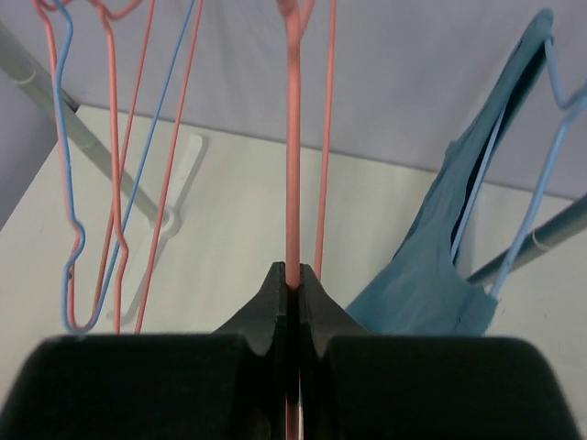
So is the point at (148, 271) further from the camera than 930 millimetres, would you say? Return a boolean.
false
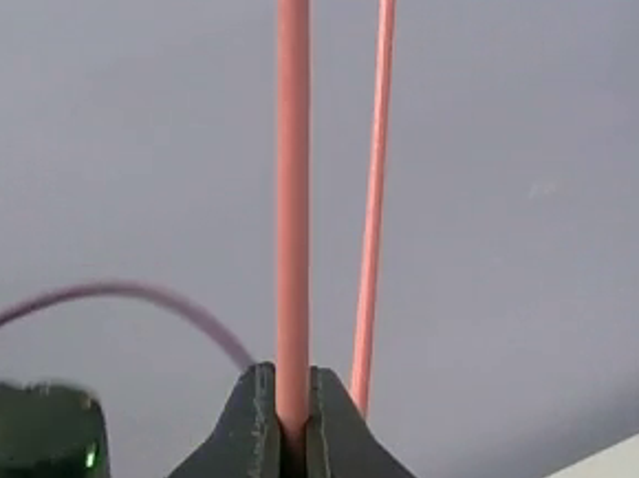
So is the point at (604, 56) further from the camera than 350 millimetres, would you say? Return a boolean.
true
